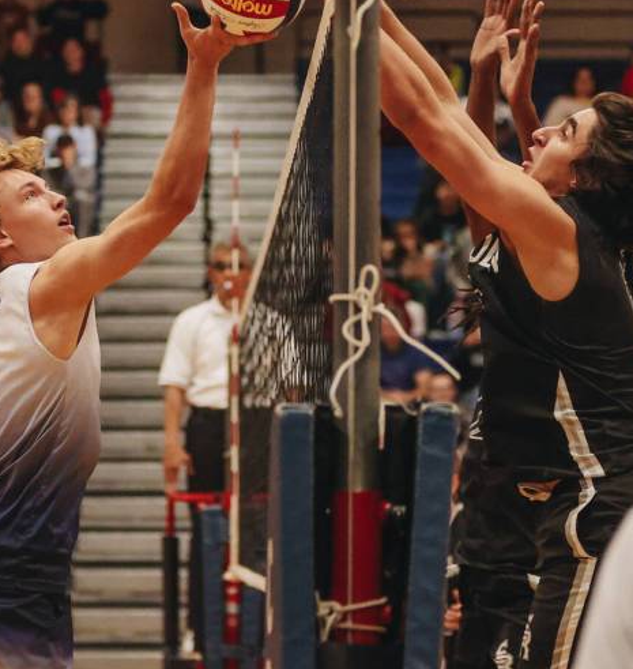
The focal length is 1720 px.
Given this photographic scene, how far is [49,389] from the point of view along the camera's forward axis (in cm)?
456

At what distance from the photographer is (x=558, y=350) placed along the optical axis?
4350 mm

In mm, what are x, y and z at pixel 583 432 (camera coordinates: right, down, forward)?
(681, 250, 4388)

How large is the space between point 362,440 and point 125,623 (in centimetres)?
917

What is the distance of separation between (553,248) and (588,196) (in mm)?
327

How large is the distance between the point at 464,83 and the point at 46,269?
15.5 metres

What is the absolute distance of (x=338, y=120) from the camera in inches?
151

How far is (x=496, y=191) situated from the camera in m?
4.00

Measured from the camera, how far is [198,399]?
1137 centimetres

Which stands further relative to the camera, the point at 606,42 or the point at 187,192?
the point at 606,42

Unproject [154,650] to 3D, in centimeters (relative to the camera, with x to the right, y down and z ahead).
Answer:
(-117, 228, 1245)

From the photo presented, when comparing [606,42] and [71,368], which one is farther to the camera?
[606,42]

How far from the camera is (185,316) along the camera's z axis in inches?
442

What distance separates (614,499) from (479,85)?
63.2 inches

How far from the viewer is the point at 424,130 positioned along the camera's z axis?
4059mm

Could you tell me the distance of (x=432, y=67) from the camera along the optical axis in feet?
15.2

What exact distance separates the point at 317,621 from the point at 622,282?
4.20ft

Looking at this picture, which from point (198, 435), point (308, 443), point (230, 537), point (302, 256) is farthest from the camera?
point (198, 435)

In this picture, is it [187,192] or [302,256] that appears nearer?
[187,192]

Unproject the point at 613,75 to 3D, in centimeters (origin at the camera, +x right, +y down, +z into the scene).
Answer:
(359, -313, 2071)

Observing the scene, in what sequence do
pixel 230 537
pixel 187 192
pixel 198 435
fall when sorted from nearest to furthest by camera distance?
1. pixel 187 192
2. pixel 230 537
3. pixel 198 435

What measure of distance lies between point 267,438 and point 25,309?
179 cm

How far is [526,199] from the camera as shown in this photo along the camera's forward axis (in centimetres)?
403
